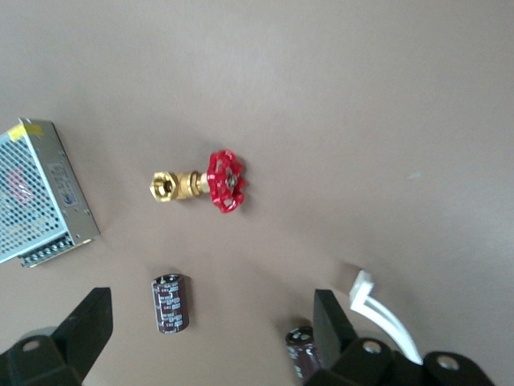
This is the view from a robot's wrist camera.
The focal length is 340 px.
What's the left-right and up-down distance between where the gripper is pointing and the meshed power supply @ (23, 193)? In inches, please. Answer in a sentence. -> Correction is 7.5 inches to the left and 1.3 inches up.
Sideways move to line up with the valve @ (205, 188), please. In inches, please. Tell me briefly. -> About 0.5 inches to the left.
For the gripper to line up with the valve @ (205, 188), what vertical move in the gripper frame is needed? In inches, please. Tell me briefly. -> 1.7 inches up in the tool frame.
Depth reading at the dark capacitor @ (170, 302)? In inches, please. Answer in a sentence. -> I'd estimate 12.2 inches.
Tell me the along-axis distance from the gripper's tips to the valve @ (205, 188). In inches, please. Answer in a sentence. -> The valve @ (205, 188) is 4.9 inches ahead.
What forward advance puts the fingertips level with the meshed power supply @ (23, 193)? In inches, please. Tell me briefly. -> About 6.4 inches along the axis.
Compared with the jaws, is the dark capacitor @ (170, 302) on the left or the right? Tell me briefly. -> My answer: left.
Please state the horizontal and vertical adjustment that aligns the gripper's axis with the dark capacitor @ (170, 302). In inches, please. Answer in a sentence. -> To center the dark capacitor @ (170, 302) on the tool axis, the gripper moves 1.9 inches to the left and 2.5 inches down.
